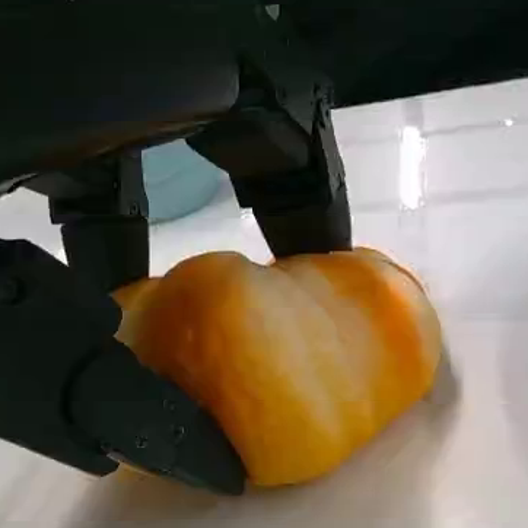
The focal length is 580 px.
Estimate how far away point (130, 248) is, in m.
0.150
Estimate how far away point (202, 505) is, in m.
0.144
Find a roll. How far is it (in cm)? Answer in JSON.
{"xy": [285, 350], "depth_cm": 12.4}
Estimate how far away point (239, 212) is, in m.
0.300
